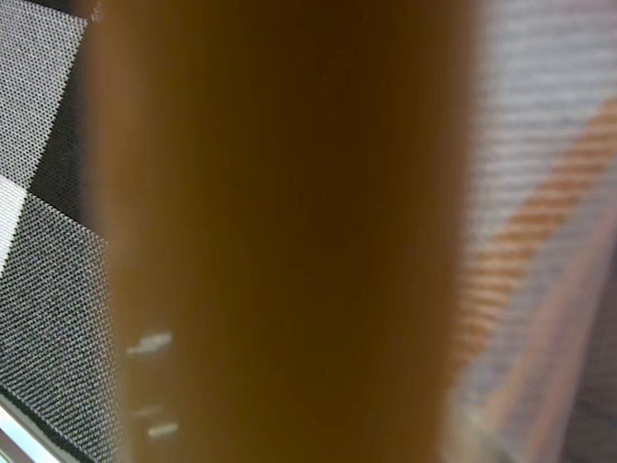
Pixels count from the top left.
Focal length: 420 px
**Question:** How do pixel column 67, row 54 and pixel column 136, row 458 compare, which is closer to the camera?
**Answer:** Pixel column 136, row 458

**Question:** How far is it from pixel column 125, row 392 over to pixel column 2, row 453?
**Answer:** 94 mm

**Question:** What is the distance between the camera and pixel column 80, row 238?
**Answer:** 164 mm

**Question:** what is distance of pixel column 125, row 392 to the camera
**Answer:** 145 mm

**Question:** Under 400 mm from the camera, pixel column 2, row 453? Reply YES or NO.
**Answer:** YES

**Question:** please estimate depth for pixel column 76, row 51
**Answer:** 171 mm

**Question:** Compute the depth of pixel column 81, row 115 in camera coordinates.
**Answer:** 167 mm

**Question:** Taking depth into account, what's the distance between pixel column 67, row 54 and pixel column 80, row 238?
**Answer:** 74 mm

